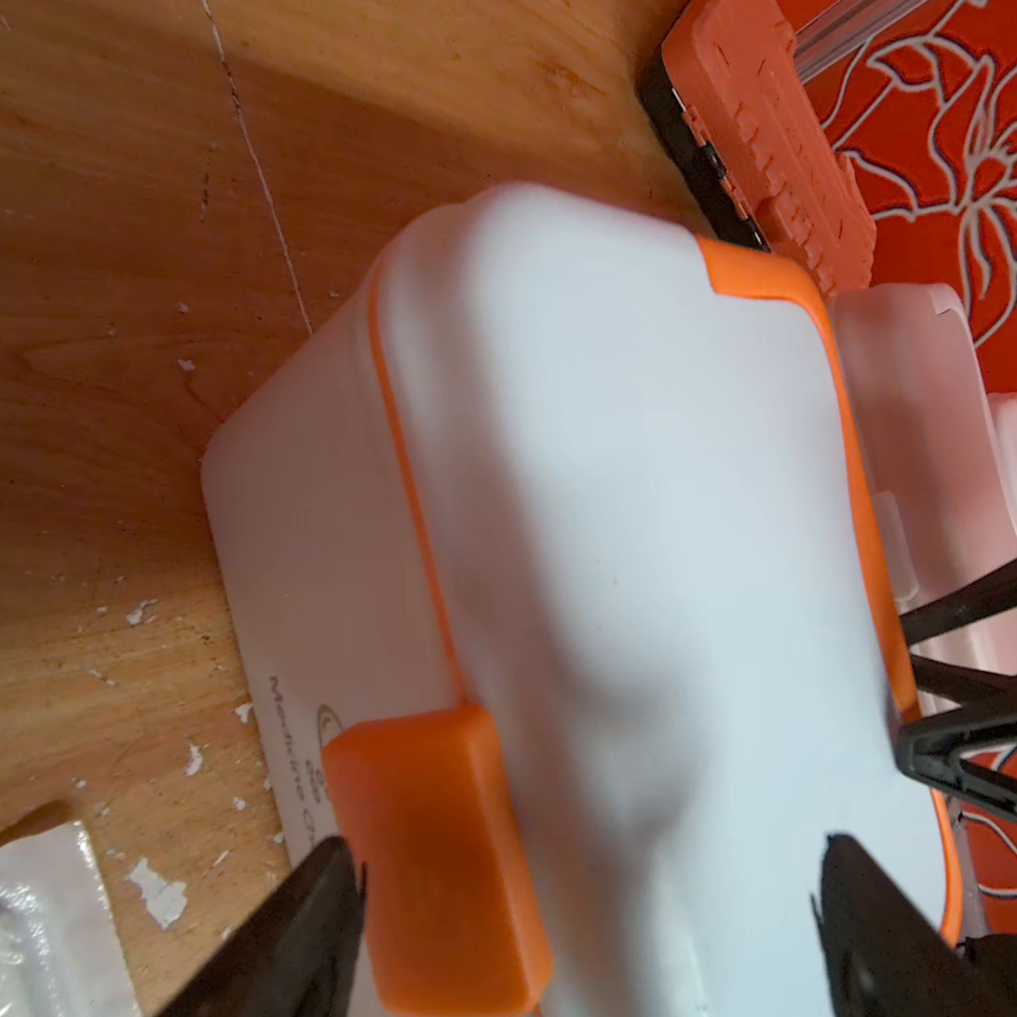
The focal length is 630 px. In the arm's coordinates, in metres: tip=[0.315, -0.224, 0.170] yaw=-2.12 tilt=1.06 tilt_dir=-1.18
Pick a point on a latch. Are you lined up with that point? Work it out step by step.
Latch: pixel (439, 862)
Going straight down, the gripper lands at: (558, 859)
Gap right in the picture ≈ -0.011 m
Gap up in the picture ≈ -0.001 m
Picture right, in the arm's axes = (cos(yaw), sin(yaw)) = (cos(-2.12), sin(-2.12)) = (-0.522, -0.853)
Picture up, in the arm's axes = (-sin(yaw), cos(yaw)) = (0.853, -0.522)
Move = gap right × picture right + gap up × picture up = -0.011 × (-0.522, -0.853) + (-0.001) × (0.853, -0.522) = (0.005, 0.010) m
Goal = tip + move = (0.315, -0.224) + (0.005, 0.010) = (0.320, -0.214) m
Length of the move = √(0.005² + 0.010²) = 0.011 m
Lined up (within 0.02 m)? 0.011 < 0.02, so yes
